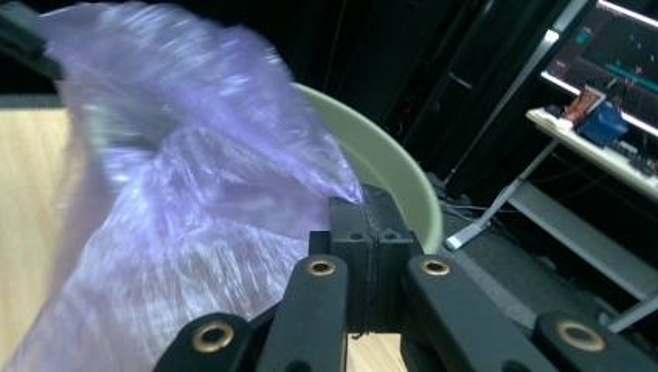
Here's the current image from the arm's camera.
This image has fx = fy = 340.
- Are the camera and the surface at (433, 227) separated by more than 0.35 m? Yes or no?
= No.
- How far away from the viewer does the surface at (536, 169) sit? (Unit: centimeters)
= 182.8
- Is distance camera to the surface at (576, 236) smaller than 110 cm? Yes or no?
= No.
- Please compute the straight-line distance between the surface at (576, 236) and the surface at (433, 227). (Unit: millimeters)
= 1906
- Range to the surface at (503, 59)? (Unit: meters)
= 1.805
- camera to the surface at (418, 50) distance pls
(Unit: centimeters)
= 145.8
